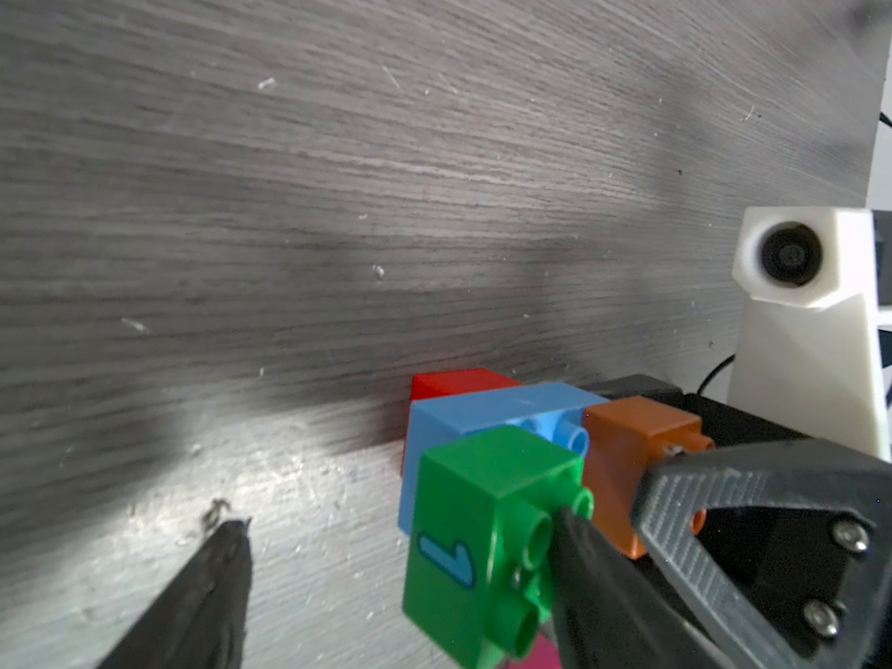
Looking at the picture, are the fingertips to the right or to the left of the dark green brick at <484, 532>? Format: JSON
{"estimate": "left"}
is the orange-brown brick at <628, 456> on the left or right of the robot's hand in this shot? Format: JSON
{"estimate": "right"}
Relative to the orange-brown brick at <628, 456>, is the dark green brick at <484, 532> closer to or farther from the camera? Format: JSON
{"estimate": "closer"}
